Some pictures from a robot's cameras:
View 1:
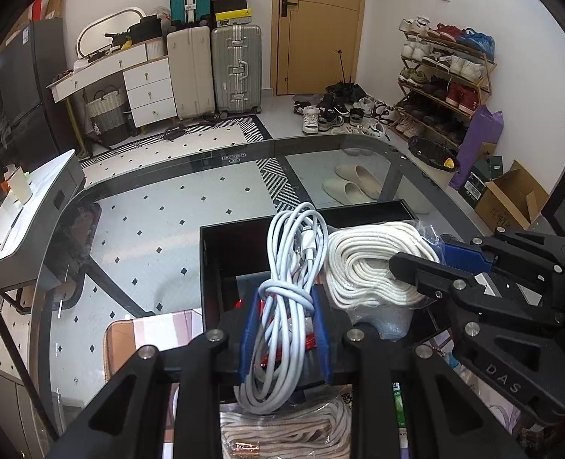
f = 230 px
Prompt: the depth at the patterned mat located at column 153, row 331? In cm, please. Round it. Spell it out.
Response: seventeen centimetres

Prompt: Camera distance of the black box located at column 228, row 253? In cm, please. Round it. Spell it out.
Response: seventeen centimetres

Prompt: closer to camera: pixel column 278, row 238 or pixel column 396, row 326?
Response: pixel column 278, row 238

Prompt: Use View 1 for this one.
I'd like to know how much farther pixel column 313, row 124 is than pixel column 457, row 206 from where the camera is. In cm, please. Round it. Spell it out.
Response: one hundred five centimetres

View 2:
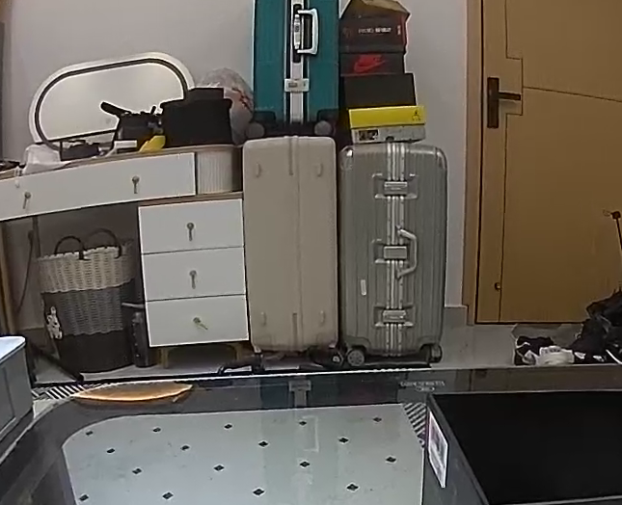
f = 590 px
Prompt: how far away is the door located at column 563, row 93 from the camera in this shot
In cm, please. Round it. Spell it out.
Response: two hundred thirty-two centimetres

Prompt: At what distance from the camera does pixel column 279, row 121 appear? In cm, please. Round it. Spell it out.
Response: one hundred ninety centimetres

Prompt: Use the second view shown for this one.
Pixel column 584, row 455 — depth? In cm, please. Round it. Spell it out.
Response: twenty-nine centimetres

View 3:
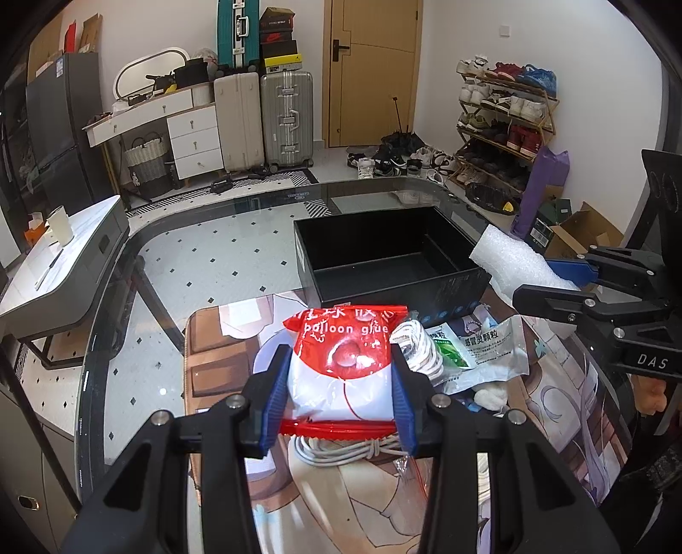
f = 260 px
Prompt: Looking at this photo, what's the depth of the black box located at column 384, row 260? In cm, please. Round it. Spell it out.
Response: thirty-two centimetres

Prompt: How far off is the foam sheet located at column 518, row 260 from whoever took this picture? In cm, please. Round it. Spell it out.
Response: thirteen centimetres

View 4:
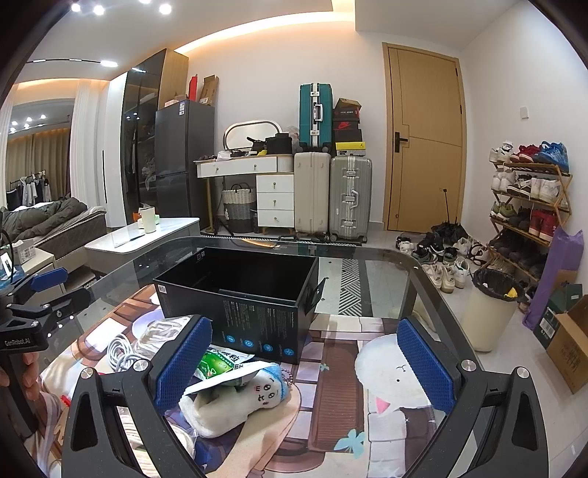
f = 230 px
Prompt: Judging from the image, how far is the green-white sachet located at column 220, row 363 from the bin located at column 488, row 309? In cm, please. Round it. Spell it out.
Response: eighty-six centimetres

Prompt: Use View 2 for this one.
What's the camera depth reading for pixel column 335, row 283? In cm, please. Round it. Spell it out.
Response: one hundred ninety-three centimetres

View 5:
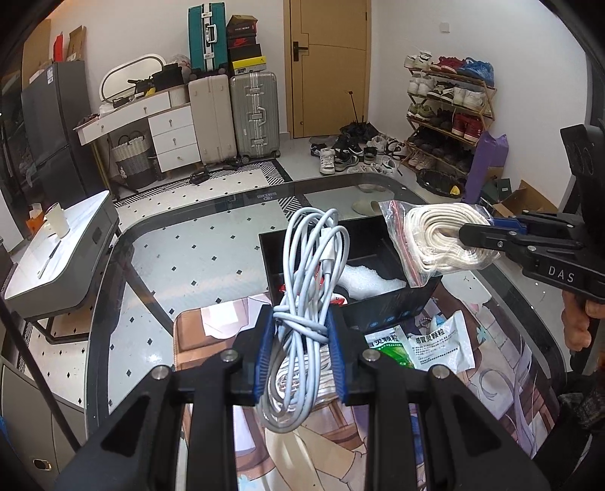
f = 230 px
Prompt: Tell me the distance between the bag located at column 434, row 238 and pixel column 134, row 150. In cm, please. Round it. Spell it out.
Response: two hundred centimetres

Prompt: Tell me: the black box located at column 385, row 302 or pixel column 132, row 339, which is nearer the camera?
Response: the black box located at column 385, row 302

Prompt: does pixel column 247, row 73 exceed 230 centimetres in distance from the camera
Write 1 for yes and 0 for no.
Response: 0

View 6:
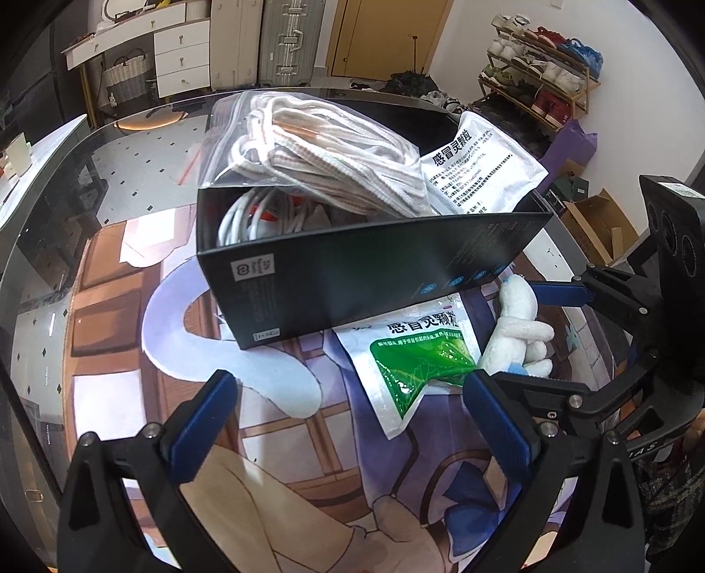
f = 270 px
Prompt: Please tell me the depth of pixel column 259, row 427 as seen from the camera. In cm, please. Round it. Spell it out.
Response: eleven centimetres

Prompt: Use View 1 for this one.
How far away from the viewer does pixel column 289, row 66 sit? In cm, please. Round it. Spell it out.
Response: one hundred seventy-nine centimetres

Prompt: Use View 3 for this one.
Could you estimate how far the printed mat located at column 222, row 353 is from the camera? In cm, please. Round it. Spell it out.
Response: twenty-three centimetres

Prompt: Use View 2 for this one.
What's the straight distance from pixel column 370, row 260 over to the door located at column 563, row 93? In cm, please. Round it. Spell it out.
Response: one hundred twenty-one centimetres

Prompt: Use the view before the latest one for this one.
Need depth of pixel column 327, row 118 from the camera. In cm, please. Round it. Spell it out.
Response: two hundred fifteen centimetres

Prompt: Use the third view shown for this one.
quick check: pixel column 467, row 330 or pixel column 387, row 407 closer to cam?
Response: pixel column 387, row 407

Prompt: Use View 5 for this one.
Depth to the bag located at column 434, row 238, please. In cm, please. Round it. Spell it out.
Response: seventeen centimetres

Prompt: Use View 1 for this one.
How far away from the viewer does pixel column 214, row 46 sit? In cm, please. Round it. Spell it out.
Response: one hundred twelve centimetres

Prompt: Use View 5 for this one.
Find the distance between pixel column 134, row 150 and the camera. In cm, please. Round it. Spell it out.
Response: one hundred thirty-four centimetres

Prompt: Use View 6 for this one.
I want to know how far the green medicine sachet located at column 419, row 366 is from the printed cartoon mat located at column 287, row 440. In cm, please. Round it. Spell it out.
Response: seven centimetres

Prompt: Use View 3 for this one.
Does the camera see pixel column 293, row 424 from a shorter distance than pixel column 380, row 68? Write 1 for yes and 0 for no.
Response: 1

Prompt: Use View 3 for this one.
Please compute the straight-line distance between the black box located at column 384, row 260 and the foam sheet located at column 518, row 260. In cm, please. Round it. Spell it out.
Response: twenty centimetres

